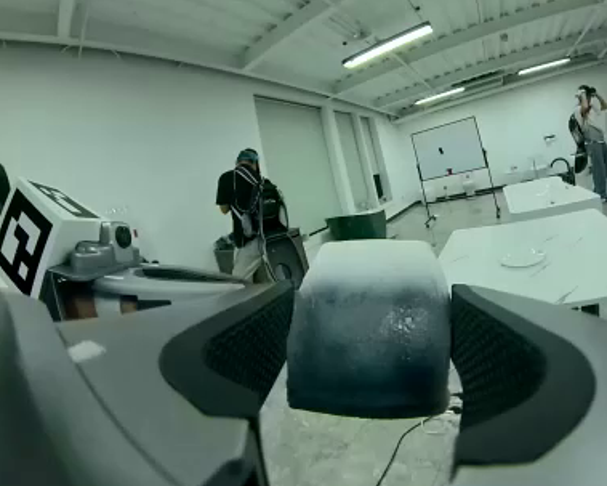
<question>Check: the plate at pixel (519, 257) nearer than 100 cm to camera? Write 1 for yes and 0 for no.</question>
<answer>1</answer>
<question>Find the depth of the spot at (553, 287). (Unit: centimeters) Digits only.</question>
<answer>42</answer>
<question>I want to know how far the spot at (535, 55) is from the camera. (Unit: centimeters) Digits only.</question>
<answer>216</answer>
<question>I want to know how far the spot at (470, 21) is from the camera. (Unit: centimeters) Digits only.</question>
<answer>177</answer>
<question>Identify whichever of the spot at (373, 159) and the spot at (441, 36) lies farther from the camera.</question>
<answer>spot at (373, 159)</answer>
<question>So how far away from us is the spot at (340, 178) in this picture? (Unit: centimeters) Digits only.</question>
<answer>428</answer>
<question>Estimate, in the real 3D scene, the distance from the spot at (553, 287) to the plate at pixel (519, 257). (Unit: centimeters) Digits only.</question>
<answer>22</answer>
<question>Tell me the distance from the viewpoint to the spot at (359, 172). (Unit: centimeters) Digits only.</question>
<answer>479</answer>
